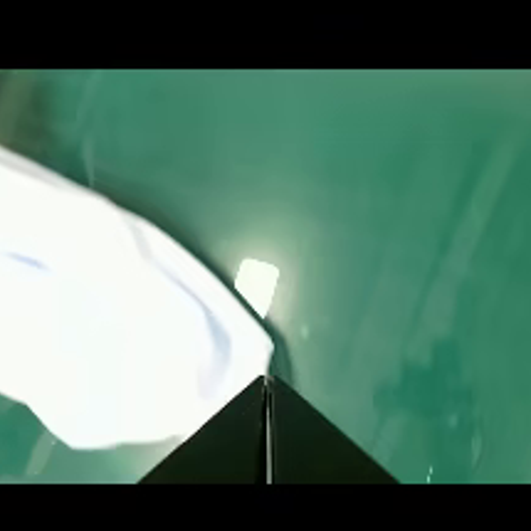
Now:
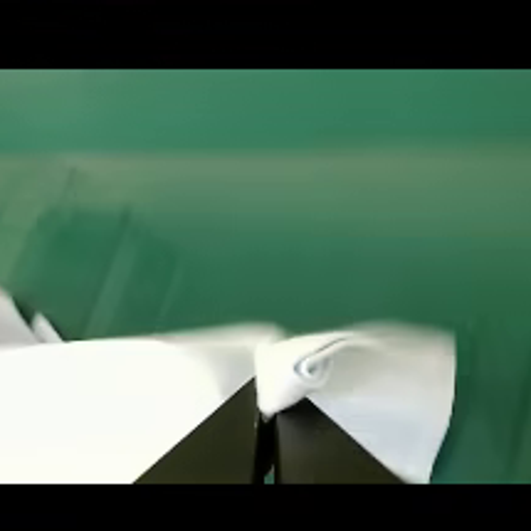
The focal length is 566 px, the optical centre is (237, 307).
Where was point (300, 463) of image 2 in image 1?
on the gripper
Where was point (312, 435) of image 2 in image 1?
on the gripper
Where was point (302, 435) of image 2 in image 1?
on the gripper
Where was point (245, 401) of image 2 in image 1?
on the gripper
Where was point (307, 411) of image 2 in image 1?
on the gripper
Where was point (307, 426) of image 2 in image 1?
on the gripper
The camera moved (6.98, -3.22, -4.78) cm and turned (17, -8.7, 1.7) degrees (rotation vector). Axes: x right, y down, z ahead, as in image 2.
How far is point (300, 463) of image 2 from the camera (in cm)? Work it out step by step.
Same point in image 1: it moves with the camera, so can't triangulate
Estimated depth: about 11.3 cm
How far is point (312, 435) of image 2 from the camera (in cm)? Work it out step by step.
Same point in image 1: it moves with the camera, so can't triangulate
Estimated depth: about 12.3 cm
